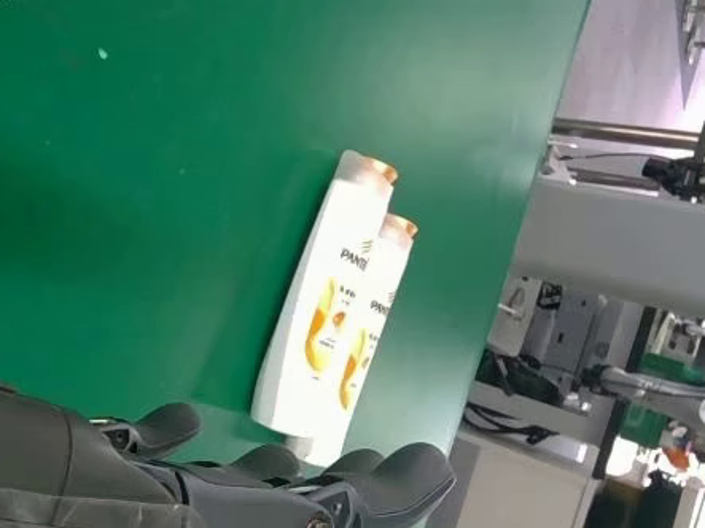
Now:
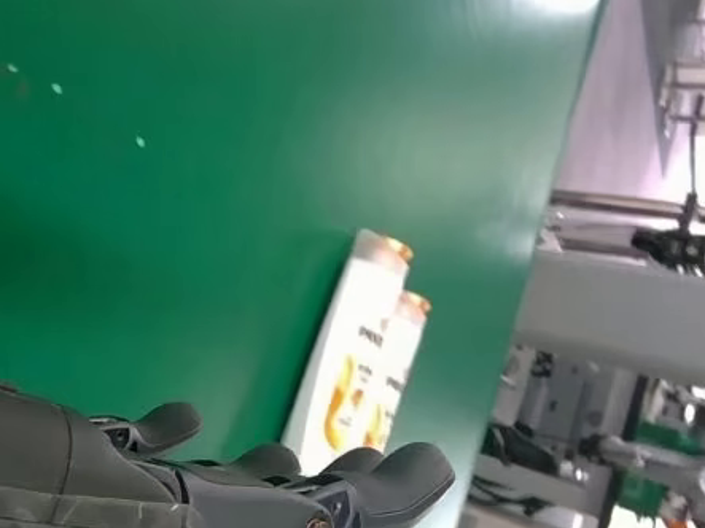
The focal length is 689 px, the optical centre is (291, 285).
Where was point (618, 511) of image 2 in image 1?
[619, 440]
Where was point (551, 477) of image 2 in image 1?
[554, 407]
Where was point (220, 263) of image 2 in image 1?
[194, 182]
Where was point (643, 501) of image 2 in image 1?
[645, 431]
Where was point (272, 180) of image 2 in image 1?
[249, 97]
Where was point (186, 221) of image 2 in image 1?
[157, 138]
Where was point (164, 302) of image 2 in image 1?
[136, 221]
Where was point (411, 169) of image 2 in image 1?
[400, 89]
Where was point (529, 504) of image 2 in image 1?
[531, 433]
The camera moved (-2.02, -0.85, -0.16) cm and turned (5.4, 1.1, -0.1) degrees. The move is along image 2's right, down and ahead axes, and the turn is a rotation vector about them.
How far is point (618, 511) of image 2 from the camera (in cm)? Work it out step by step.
Same point in image 1: (619, 440)
Lens distortion: small
Corrected for the turn = (619, 440) rotated by (-5.4, -1.1, 0.1) degrees = (611, 509)
Disparity in x = 611 − 618 = -7 px, too small to triangulate
Depth ≈ 214.0 cm
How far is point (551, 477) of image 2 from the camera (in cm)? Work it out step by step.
Same point in image 1: (554, 407)
Lens distortion: small
Corrected for the turn = (554, 407) rotated by (-5.4, -1.1, 0.1) degrees = (544, 475)
Disparity in x = 544 − 551 = -7 px, too small to triangulate
Depth ≈ 239.8 cm
